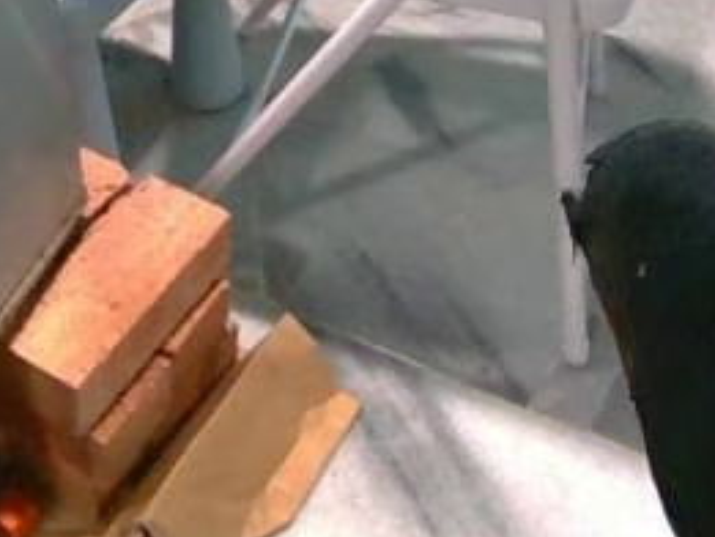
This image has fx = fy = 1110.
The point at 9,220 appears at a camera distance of 0.713 meters.
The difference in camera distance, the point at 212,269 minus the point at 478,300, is -0.186 meters.
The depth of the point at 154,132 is 1.128 meters.
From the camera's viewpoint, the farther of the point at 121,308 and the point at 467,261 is the point at 467,261.
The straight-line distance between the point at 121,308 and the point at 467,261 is 0.393 meters.
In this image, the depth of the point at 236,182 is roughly 1.115 meters.
